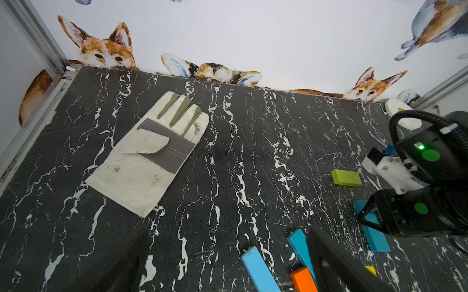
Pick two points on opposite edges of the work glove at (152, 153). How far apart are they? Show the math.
Real size ≈ 13.2 cm
Edge pixels: (128, 132), (176, 174)
Apparent size = sqrt((176 - 128)^2 + (174 - 132)^2) = 64 px
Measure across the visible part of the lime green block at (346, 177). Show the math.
Real size ≈ 6.7 cm
Edge pixels: (332, 176), (360, 179)
Apparent size = sqrt((360 - 332)^2 + (179 - 176)^2) = 28 px
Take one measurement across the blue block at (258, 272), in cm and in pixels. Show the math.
Real size ≈ 2.9 cm
Edge pixels: (251, 277), (267, 268)
Apparent size = sqrt((267 - 251)^2 + (277 - 268)^2) = 18 px
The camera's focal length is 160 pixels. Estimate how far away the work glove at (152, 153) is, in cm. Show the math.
Depth = focal length * real size / apparent size = 160 * 13.2 / 64 = 33.0 cm
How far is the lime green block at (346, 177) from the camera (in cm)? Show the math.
Depth = focal length * real size / apparent size = 160 * 6.7 / 28 = 38.3 cm
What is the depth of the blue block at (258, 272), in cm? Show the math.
Depth = focal length * real size / apparent size = 160 * 2.9 / 18 = 25.8 cm
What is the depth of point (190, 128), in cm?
36.8
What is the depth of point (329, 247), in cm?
7.5
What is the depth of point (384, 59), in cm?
47.8
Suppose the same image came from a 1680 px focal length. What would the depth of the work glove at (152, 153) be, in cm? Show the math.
Depth = focal length * real size / apparent size = 1680 * 13.2 / 64 = 346.5 cm
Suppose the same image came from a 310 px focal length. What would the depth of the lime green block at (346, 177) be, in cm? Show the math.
Depth = focal length * real size / apparent size = 310 * 6.7 / 28 = 74.2 cm
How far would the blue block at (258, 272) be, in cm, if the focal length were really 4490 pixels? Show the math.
Depth = focal length * real size / apparent size = 4490 * 2.9 / 18 = 723.4 cm
